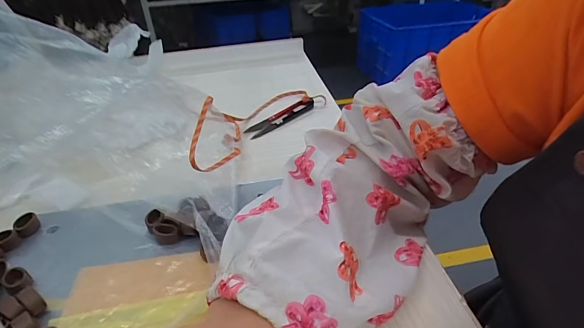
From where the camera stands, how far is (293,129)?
419mm

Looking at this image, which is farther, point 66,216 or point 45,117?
point 45,117

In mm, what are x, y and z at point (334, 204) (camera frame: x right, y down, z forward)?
(25, 24, 205)

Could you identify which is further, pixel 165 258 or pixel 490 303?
pixel 490 303

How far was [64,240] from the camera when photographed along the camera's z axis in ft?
0.930

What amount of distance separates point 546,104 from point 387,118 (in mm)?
93

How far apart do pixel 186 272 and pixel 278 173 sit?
133 mm

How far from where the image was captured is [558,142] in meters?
0.181

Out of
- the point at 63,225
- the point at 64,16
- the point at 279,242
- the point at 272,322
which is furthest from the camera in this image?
the point at 64,16

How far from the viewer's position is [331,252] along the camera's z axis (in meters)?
0.189

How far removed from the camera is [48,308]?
23.5cm

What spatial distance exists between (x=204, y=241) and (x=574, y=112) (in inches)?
9.46

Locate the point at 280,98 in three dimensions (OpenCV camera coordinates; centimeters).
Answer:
(-1.6, -9.0, 47.7)

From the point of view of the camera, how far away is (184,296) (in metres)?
0.238

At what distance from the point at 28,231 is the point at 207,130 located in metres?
0.188

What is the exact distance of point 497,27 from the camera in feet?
0.692

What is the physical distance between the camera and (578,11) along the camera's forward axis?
166mm

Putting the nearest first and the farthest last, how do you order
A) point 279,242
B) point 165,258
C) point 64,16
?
1. point 279,242
2. point 165,258
3. point 64,16

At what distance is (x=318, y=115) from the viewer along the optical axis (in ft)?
1.456

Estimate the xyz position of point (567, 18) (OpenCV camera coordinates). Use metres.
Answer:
(0.135, -0.071, 0.170)

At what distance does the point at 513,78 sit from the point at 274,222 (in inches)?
6.16

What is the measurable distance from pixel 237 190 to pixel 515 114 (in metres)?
0.229
